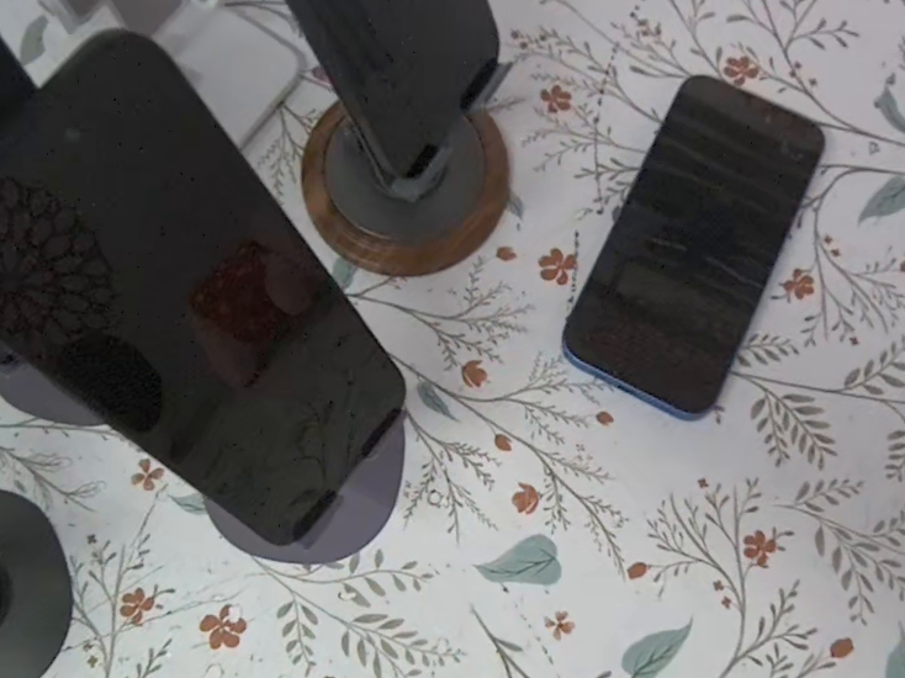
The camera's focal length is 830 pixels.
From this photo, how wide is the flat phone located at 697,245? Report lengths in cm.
7.1 centimeters
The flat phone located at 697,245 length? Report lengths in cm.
14.6 centimeters
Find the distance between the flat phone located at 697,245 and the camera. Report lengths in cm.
36.2 centimeters
